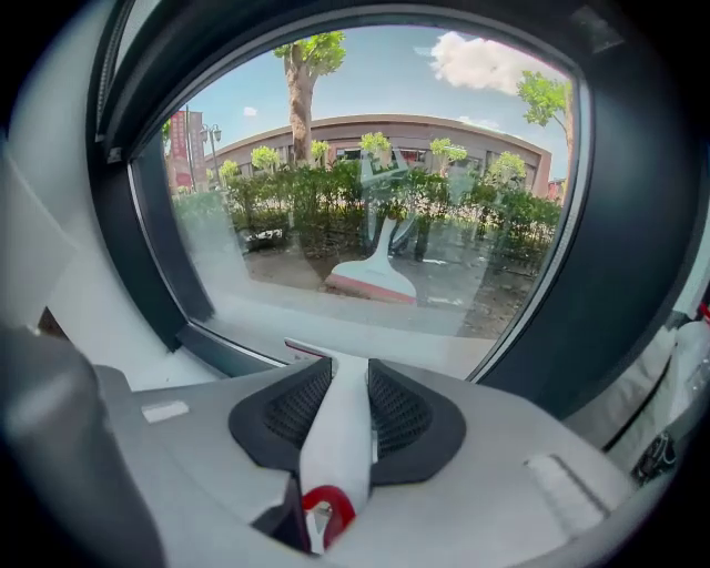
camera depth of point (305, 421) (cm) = 7
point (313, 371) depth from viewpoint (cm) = 9
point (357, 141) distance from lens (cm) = 15
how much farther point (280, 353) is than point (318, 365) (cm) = 26
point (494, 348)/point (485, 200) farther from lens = point (494, 348)
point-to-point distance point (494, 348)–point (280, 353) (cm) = 43
